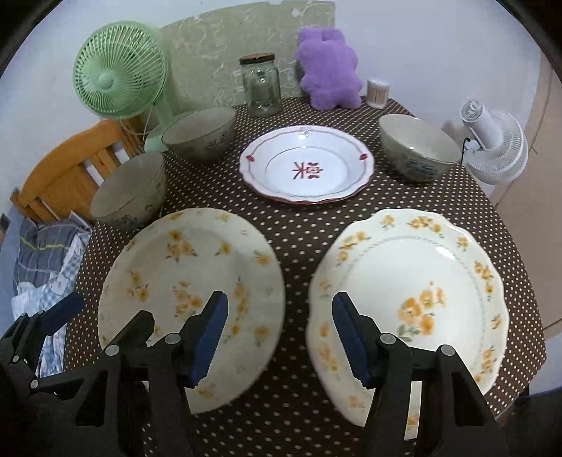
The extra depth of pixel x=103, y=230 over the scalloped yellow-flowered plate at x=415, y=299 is 11 centimeters.
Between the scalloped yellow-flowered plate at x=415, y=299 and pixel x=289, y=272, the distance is 13 centimeters.
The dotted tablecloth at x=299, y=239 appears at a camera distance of 23 centimeters.
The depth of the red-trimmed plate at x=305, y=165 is 29 centimeters.
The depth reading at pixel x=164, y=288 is 20 centimeters.
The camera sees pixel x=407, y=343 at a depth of 15 centimeters.
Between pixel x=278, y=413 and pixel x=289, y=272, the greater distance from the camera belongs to pixel x=289, y=272.
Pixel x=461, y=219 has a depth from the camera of 22 centimeters.
